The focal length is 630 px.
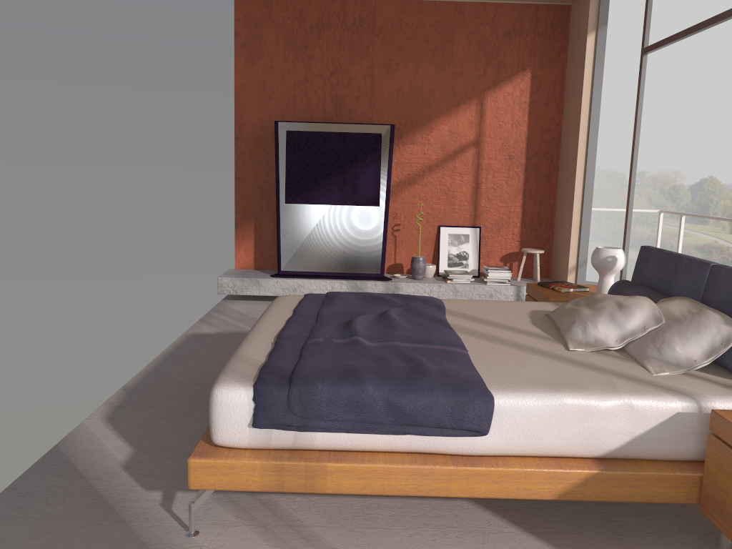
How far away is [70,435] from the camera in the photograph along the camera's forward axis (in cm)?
321

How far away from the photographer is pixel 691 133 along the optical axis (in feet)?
68.2

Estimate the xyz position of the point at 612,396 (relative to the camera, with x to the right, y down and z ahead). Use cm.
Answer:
(92, 46, 237)

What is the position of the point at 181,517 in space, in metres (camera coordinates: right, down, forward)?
(-0.72, 0.95, 2.49)

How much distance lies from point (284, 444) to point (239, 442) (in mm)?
172

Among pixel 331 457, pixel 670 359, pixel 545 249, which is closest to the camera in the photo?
pixel 331 457

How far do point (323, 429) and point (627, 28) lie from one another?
23.2 m

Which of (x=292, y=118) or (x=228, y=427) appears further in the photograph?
(x=292, y=118)

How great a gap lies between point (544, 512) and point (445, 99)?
16.4 feet

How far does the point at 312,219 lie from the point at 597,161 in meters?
18.9

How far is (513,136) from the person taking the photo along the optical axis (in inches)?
267

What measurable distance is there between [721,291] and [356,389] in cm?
194

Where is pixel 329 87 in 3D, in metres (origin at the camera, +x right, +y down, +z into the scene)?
(-0.38, -1.97, 6.69)

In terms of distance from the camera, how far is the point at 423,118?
6.74m

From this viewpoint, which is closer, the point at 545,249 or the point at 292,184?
the point at 292,184

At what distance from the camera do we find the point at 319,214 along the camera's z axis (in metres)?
6.45

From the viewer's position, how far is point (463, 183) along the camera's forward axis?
6.85 meters

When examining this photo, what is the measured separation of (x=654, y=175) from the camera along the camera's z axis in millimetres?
21628

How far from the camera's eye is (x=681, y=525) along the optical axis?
255cm

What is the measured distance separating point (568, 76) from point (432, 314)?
13.6 feet

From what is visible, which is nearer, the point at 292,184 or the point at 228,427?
the point at 228,427

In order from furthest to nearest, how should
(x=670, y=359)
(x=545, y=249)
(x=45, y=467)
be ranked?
(x=545, y=249), (x=45, y=467), (x=670, y=359)

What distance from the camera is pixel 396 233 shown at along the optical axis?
6934mm
